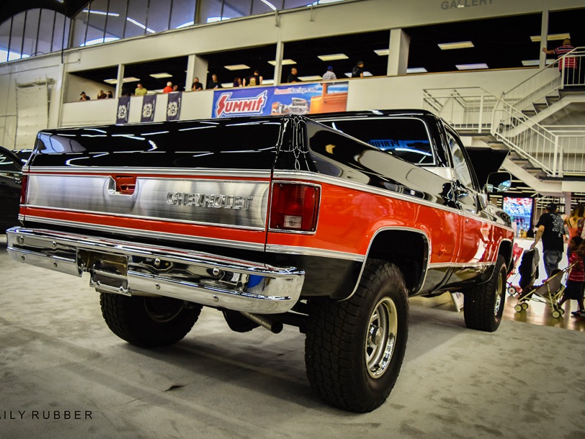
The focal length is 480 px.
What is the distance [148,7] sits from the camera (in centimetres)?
2266

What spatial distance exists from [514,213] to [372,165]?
45.5ft

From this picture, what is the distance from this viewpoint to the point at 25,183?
3051mm

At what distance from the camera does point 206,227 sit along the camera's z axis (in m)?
2.29

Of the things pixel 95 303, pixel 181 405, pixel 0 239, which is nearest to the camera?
pixel 181 405

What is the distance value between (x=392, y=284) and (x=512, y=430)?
998 mm

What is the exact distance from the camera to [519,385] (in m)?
3.46

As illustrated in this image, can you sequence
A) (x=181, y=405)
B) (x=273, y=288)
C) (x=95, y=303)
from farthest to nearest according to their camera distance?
(x=95, y=303), (x=181, y=405), (x=273, y=288)

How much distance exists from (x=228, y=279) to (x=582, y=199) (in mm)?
15080

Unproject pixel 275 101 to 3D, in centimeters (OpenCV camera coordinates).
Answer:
(-59, -416, 1687)

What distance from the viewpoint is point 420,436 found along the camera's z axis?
244 cm

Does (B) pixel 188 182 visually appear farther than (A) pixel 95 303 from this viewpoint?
No

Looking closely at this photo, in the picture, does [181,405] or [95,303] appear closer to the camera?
[181,405]

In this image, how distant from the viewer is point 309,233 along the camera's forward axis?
2131mm

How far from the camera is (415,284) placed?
3205mm

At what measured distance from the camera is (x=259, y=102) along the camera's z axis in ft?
56.5

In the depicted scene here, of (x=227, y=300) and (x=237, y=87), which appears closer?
(x=227, y=300)

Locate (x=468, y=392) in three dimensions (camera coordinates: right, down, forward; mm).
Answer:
(1158, 1144, 3184)

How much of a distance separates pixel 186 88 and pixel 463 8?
1132 centimetres

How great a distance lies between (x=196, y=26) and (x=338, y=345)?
20572 millimetres

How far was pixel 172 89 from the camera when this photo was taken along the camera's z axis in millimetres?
20363

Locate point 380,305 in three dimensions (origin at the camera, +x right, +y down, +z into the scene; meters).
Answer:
(0.51, 0.51, 2.83)

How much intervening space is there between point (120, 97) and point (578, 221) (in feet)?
61.6
